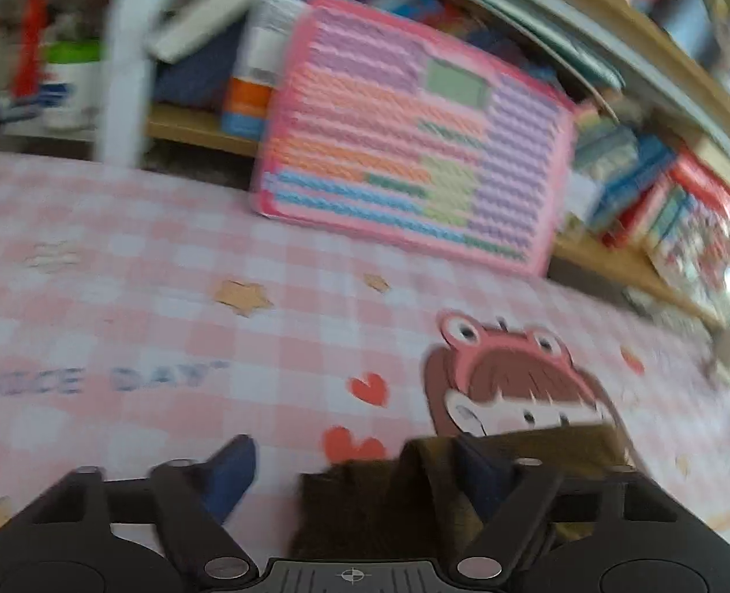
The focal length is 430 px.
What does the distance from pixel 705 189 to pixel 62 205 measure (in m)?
0.83

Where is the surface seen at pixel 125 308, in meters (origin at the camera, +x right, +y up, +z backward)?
(-0.144, -0.005, -0.231)

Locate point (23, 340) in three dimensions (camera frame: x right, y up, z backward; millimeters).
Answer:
(-190, -19, -185)

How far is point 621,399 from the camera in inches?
13.42

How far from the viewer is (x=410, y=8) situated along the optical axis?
0.37 meters

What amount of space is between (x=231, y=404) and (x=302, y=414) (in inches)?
1.50

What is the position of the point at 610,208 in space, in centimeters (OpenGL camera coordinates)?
(34.2, 12.9, -52.5)

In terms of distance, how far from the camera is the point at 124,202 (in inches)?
12.47

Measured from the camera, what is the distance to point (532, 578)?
0.169 ft

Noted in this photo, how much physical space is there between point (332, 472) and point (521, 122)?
38.6 centimetres

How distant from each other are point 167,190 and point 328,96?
0.16 meters

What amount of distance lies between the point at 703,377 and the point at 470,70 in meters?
0.51

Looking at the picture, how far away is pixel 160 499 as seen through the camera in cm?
7.4

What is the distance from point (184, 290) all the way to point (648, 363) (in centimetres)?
48.3

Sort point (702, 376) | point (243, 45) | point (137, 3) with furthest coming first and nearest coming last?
point (702, 376)
point (243, 45)
point (137, 3)

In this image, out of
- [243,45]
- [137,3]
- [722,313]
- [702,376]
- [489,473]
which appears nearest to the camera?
[489,473]

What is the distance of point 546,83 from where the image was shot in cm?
44.1

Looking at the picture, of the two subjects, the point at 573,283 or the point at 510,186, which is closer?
the point at 510,186

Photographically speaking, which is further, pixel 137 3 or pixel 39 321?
pixel 137 3

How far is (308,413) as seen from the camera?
0.22 m

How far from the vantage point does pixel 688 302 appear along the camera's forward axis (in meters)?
0.56

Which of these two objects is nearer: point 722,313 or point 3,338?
point 3,338

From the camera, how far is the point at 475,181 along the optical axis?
40.7 cm
